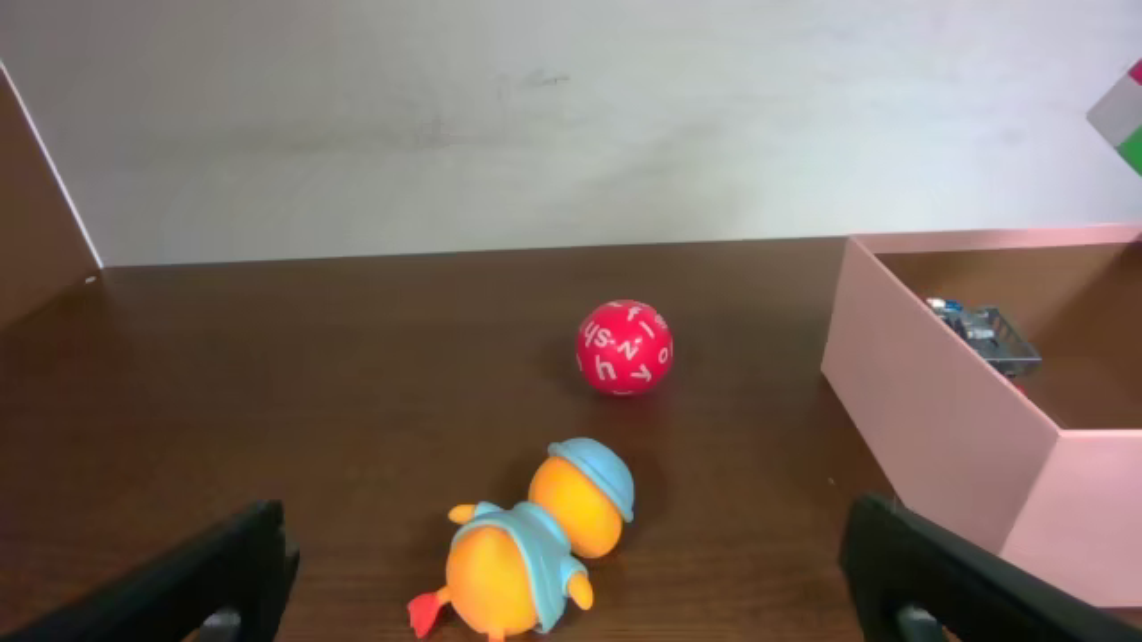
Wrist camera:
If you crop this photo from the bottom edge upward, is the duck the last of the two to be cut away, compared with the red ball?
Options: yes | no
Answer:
no
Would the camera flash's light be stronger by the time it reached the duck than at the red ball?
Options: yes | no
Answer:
yes
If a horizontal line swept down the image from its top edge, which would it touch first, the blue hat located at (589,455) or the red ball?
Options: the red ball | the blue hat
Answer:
the red ball
